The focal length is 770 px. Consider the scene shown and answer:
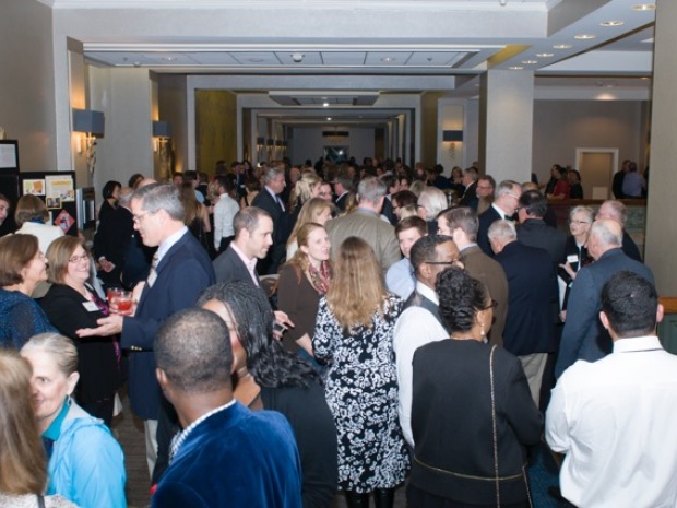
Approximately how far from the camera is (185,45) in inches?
390

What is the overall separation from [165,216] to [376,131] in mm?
37161

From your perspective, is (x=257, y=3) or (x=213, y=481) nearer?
(x=213, y=481)

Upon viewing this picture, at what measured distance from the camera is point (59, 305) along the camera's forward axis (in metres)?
3.71

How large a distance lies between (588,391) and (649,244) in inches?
150

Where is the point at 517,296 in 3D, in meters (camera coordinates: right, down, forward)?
(1.12, 0.27, 4.85)

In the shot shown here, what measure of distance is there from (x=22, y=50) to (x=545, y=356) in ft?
20.7

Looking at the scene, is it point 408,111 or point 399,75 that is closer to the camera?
point 399,75

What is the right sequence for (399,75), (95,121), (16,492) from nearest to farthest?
1. (16,492)
2. (95,121)
3. (399,75)

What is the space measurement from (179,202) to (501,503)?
1.98 metres

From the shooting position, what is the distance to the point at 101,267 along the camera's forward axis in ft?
24.4

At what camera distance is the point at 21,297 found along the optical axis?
350 centimetres

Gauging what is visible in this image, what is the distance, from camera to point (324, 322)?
3492 mm

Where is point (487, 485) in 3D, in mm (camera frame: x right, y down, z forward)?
(516, 801, 2682)

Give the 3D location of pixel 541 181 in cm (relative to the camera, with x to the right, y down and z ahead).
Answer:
(574, -204, 2198)

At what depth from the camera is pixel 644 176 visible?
16.6m

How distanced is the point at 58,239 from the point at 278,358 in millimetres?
2206

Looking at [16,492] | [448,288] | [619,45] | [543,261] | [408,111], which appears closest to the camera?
[16,492]

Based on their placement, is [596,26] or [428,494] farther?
[596,26]

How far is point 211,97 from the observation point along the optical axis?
18511 millimetres

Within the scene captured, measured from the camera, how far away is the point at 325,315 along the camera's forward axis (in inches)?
137

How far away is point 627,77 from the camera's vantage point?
14.8 m

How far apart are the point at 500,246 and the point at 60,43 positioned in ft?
21.0
